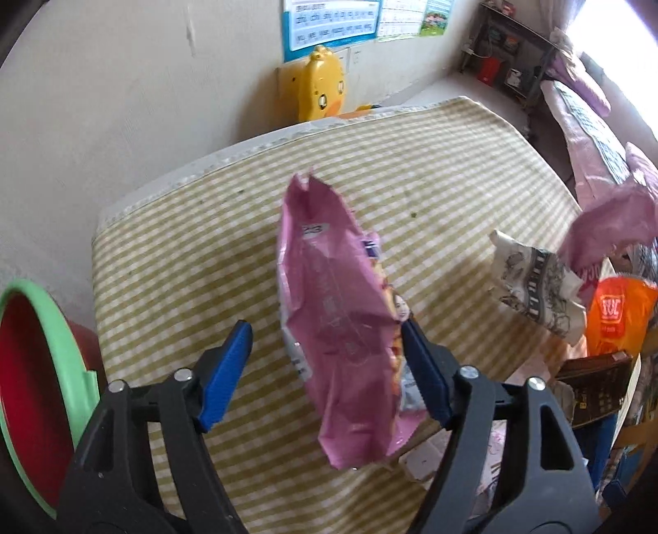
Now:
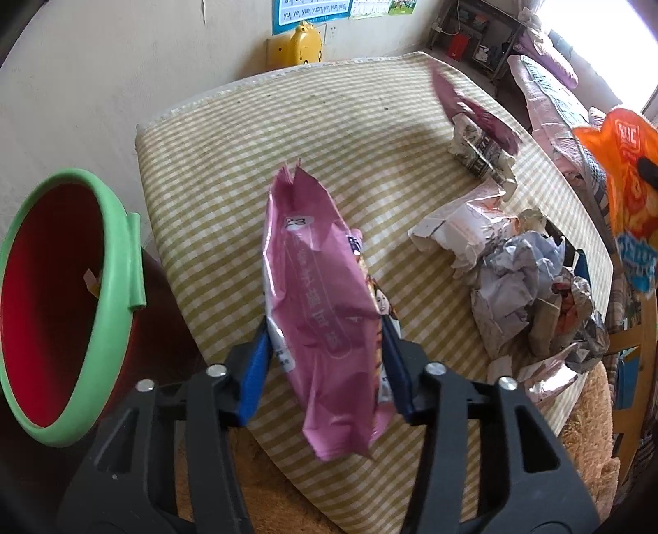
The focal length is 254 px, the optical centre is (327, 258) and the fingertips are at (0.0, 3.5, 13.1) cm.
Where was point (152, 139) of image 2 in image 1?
[108, 237]
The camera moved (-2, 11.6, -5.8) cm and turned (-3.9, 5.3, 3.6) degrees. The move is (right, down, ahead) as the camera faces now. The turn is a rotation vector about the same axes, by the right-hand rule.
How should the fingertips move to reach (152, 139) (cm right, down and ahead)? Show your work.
Match in image 1: (108, 237)
Lens distortion: too large to triangulate
Depth ~ 18.6 cm
Right of the camera ~ -17.3 cm
Down from the camera ~ -11.7 cm
From the fingertips = (right, down, depth) - fingertips = (-17.3, -11.7, 18.6) - (0.0, 3.5, 13.1) = (-17.3, -15.2, 5.5) cm
Between the fingers? no
